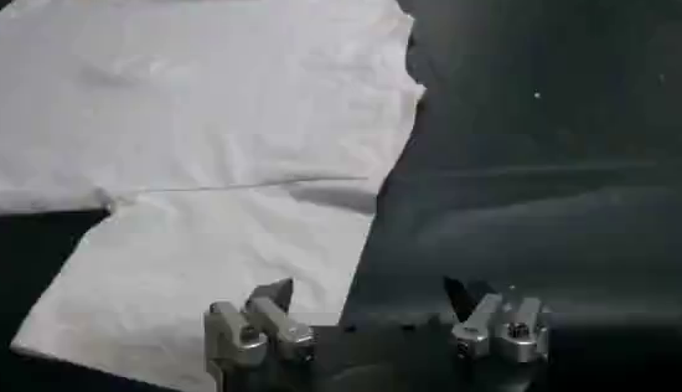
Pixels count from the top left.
Question: What is the distance between the point at (308, 153) and the point at (569, 309), measured point to point? [meters] Answer in a sentence.
Answer: The Euclidean distance from the point at (308, 153) to the point at (569, 309) measures 0.222 metres.

Question: How far is the point at (490, 213) from me, looking through this camera? [meters] Answer in a sentence.
Answer: From where the picture was taken, the point at (490, 213) is about 0.302 metres away.

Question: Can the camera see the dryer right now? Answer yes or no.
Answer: no

